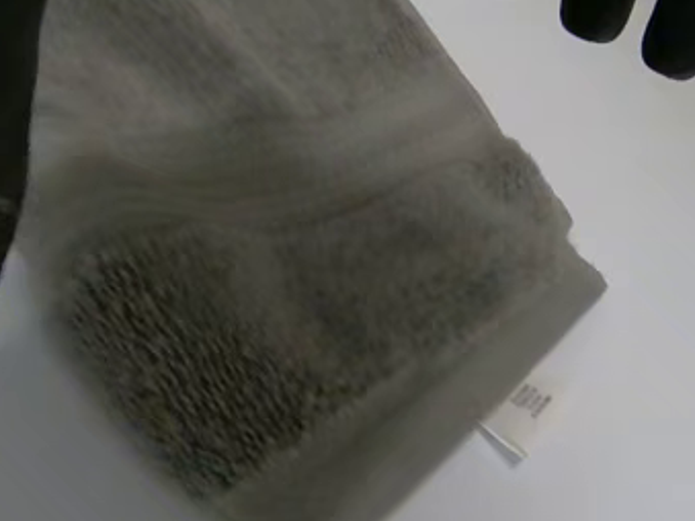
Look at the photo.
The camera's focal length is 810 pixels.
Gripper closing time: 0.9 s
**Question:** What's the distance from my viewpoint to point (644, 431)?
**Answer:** 27.4 cm

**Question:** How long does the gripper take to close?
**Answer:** 0.9 s

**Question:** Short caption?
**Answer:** Grey towel on a white surface

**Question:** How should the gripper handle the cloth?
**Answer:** Pinch an edge and lift gently

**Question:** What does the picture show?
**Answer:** A grey, fluffy towel-like cloth with a small tag lies on a white surface, with dark gripper parts at the edges of the view.

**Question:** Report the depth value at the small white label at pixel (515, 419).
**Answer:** 24.4 cm

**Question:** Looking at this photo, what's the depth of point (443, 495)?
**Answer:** 21.2 cm

